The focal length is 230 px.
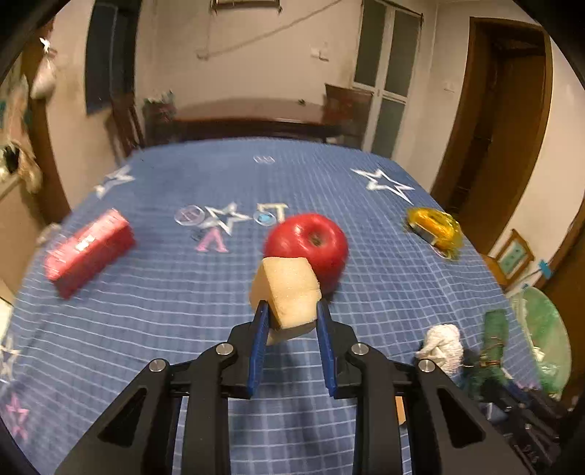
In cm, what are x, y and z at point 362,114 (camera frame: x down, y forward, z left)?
(-120.3, 167.3, -62.4)

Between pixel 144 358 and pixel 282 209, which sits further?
pixel 282 209

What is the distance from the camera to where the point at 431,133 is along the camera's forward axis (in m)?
1.63

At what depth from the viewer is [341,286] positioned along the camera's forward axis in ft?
0.75

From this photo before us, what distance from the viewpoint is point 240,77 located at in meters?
1.49

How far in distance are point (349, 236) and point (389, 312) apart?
0.12 m

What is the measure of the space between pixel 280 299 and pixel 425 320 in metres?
0.18

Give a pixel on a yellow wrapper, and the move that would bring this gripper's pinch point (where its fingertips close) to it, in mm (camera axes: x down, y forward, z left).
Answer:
[435,227], offset (-68, 156, -215)

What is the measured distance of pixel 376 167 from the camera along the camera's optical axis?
0.52m

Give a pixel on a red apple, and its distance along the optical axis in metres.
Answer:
(309, 245), 0.184 metres

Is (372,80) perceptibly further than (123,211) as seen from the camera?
Yes

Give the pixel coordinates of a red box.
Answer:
(88, 252)

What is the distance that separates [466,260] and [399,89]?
7.275 ft

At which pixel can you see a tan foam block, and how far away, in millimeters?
(289,292), 111 millimeters

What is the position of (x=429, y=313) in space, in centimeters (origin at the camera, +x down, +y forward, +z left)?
(7.1, 21.0, -15.2)

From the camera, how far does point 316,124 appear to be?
2.760 feet

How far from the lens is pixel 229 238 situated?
0.26 m

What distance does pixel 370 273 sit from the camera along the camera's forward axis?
24.8 cm

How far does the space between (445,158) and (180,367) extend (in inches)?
84.78

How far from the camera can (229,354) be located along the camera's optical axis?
0.240ft

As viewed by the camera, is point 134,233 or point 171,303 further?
point 134,233
